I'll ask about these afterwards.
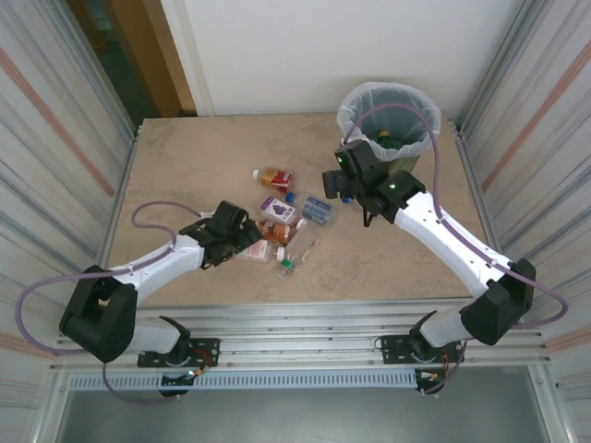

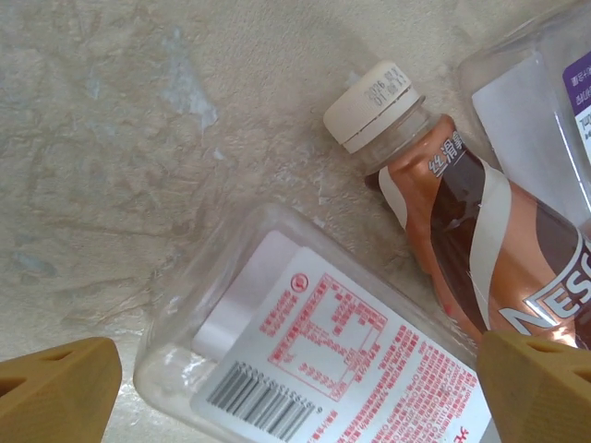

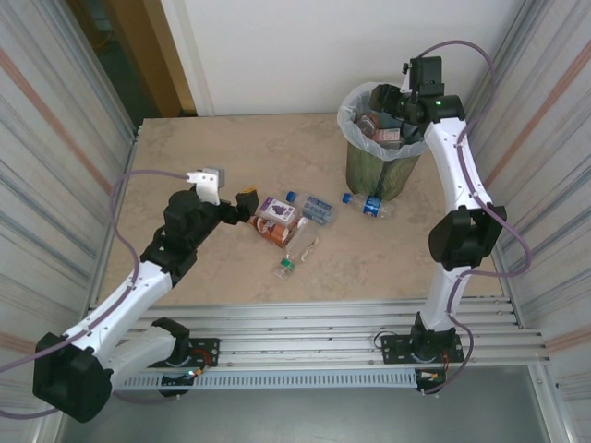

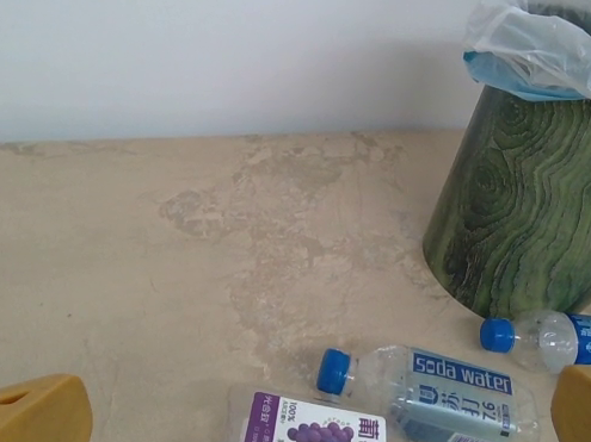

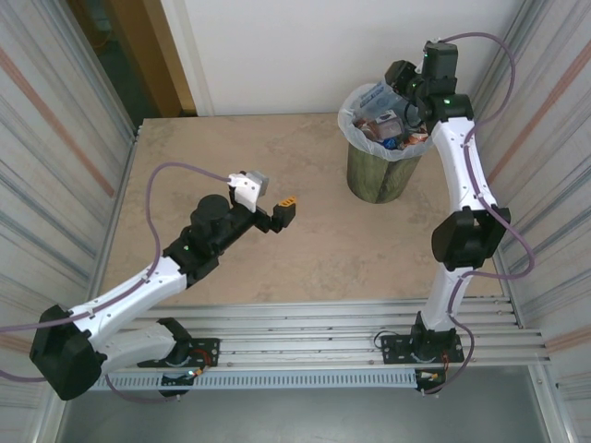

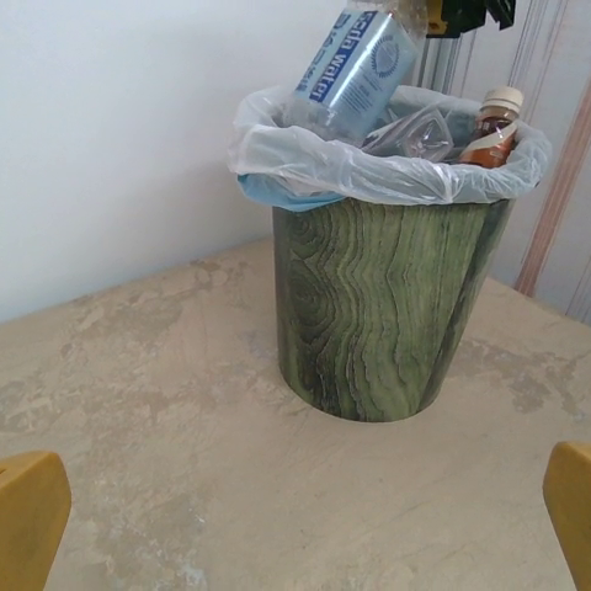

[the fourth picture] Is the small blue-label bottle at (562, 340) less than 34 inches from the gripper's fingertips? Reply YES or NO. YES
